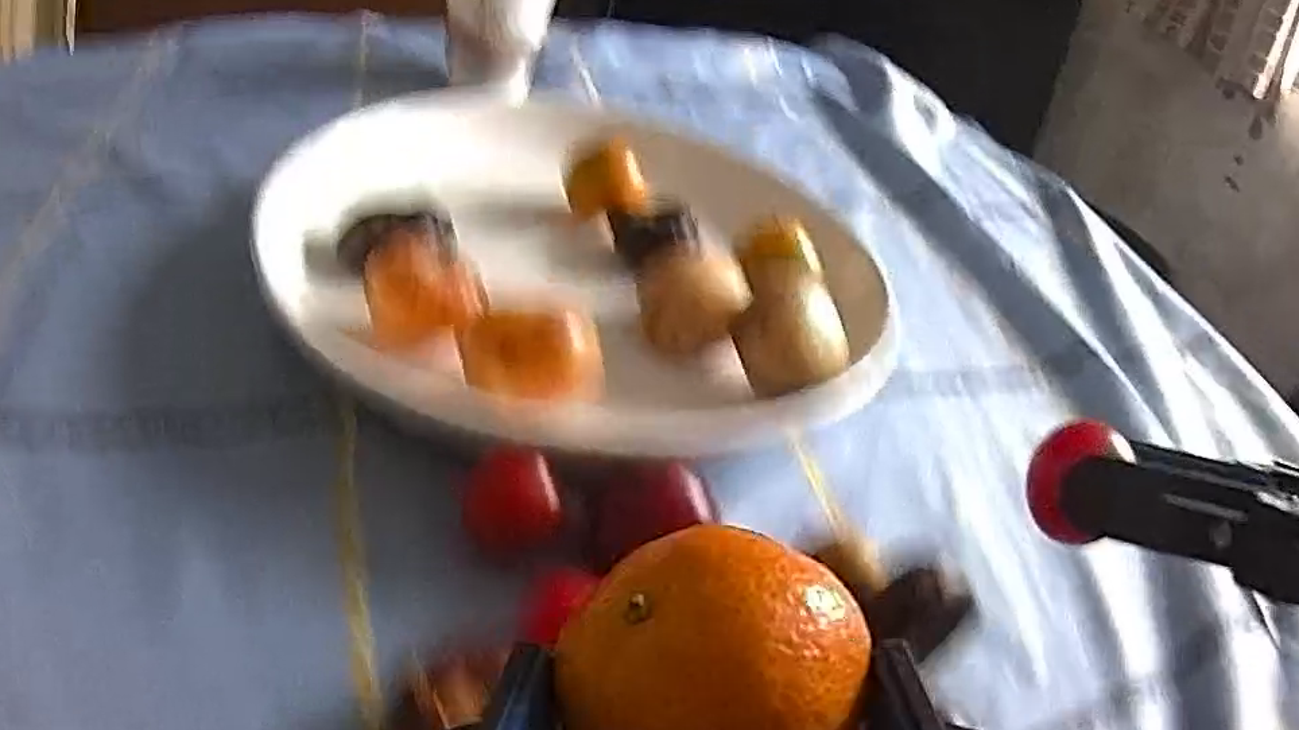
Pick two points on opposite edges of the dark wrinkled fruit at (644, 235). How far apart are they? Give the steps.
True size: about 3.6 cm
Opposite edges: (613, 243), (696, 224)
Size in the image = sqrt((696 - 613)^2 + (243 - 224)^2) = 85 px
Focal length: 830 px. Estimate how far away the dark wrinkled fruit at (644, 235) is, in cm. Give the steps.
Distance = focal length * true size / size in the image = 830 * 3.6 / 85 = 35.2 cm
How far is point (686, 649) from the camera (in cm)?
10.9
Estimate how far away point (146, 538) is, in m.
0.202
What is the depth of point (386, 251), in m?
0.263
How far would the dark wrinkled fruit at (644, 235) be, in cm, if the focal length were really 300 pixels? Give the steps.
Distance = focal length * true size / size in the image = 300 * 3.6 / 85 = 12.7 cm
